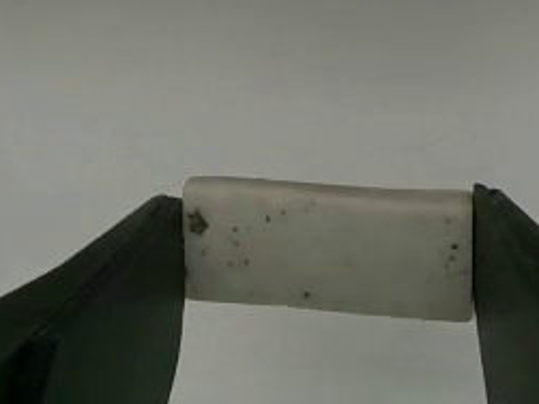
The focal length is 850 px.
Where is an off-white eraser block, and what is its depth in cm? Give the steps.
Position in the image: (273, 243)
Edges: (324, 308), (331, 186)
Size in pixels = √((331 - 324)² + (308 - 186)²) = 122 px
Physical size ≈ 2.1 cm
Depth = focal length × physical size / size in pixels = 850 × 2.1 / 122 = 14.6 cm
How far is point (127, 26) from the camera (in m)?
0.40
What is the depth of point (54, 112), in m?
0.40
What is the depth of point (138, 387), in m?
0.11
